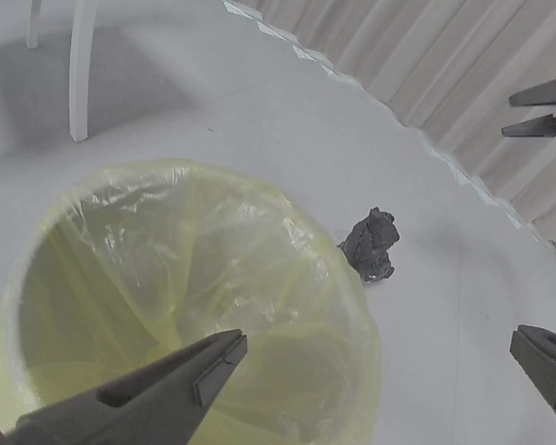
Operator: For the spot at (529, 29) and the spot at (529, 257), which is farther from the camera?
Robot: The spot at (529, 257).
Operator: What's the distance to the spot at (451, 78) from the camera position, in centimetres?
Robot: Around 96.9 cm.
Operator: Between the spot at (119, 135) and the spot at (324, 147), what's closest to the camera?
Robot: The spot at (119, 135).
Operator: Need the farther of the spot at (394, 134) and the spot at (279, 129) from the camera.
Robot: The spot at (394, 134).
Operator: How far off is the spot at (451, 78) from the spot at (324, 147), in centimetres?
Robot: Around 71.0 cm.
